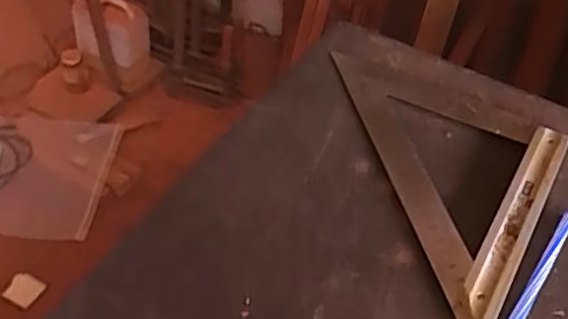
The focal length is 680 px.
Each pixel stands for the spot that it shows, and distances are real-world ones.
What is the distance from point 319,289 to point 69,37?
1.29 meters

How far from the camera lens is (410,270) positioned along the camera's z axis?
39.7cm

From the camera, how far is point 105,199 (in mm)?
1410

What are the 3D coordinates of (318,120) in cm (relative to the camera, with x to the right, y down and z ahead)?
(2.4, -2.7, 47.3)

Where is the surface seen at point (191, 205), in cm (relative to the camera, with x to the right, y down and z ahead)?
(-5.5, 2.8, 42.3)

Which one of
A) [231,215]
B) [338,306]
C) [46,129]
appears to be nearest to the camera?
[338,306]

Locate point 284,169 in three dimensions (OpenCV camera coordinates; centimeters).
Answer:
(0.1, 0.7, 44.7)

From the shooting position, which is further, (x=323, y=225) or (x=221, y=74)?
(x=221, y=74)

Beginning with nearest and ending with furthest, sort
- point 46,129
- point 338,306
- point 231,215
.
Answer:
point 338,306, point 231,215, point 46,129

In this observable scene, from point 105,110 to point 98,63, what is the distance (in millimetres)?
104

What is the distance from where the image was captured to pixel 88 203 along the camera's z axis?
140.6cm

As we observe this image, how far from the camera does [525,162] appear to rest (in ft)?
1.44

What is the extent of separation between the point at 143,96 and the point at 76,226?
13.45 inches

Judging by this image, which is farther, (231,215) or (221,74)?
(221,74)

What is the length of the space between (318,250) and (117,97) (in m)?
1.24

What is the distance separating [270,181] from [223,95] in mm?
1096

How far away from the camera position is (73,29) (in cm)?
154.4

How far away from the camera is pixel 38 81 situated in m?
1.56

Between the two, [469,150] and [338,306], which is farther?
[469,150]

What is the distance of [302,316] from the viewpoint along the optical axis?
1.242 feet

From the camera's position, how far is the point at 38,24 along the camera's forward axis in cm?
155.4

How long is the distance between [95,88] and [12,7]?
234mm

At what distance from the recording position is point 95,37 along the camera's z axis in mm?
1532
